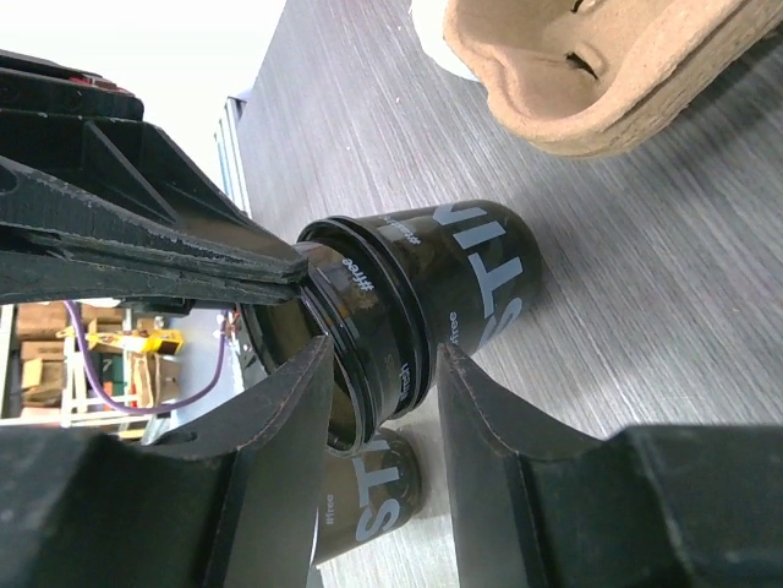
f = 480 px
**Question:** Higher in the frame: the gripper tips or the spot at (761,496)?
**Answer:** the gripper tips

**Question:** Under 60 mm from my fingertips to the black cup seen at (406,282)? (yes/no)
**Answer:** yes

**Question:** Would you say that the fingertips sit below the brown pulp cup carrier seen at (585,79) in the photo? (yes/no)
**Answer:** yes

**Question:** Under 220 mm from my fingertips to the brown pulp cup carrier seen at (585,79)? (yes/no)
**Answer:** yes

